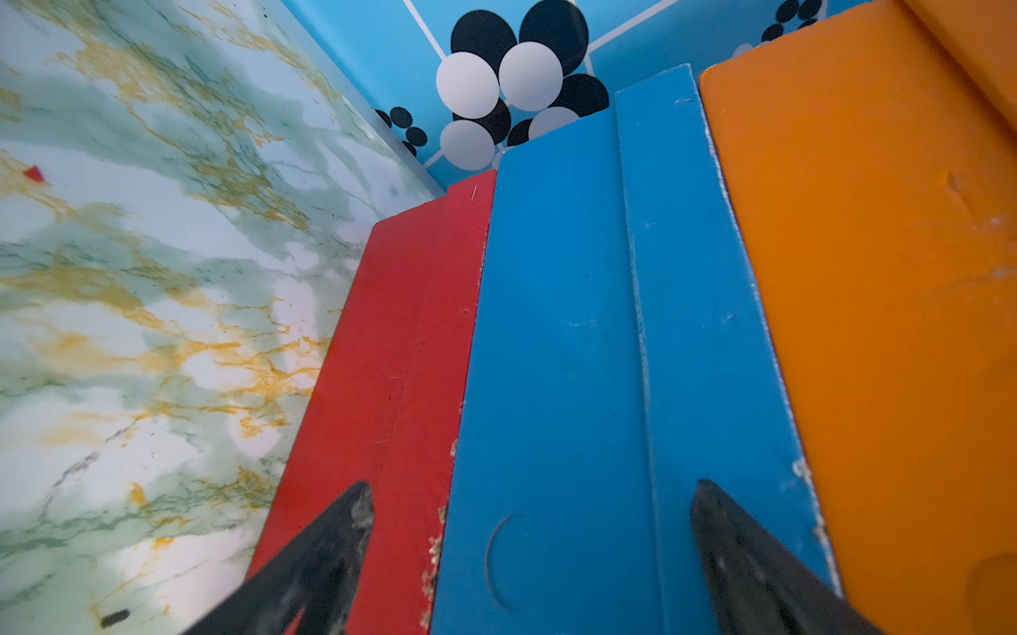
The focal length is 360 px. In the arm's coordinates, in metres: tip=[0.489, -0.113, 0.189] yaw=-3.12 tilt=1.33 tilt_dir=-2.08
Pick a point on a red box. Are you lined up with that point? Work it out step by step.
Red box: at (401, 357)
Spot straight below the gripper: (187, 508)
Error right in the picture ≈ 0.043 m
Error up in the picture ≈ 0.069 m
Picture right, in the arm's axes = (cos(yaw), sin(yaw)) = (cos(-3.12), sin(-3.12)) = (-1.000, -0.022)
Picture up, in the arm's axes = (-sin(yaw), cos(yaw)) = (0.022, -1.000)
Move = error right × picture right + error up × picture up = 0.043 × (-1.000, -0.022) + 0.069 × (0.022, -1.000) = (-0.041, -0.070) m
Goal = tip + move = (0.489, -0.113) + (-0.041, -0.070) = (0.448, -0.183) m
Distance to move = √((-0.041)² + (-0.070)²) = 0.081 m
Lined up (within 0.02 m)? 0.081 ≥ 0.02, so no
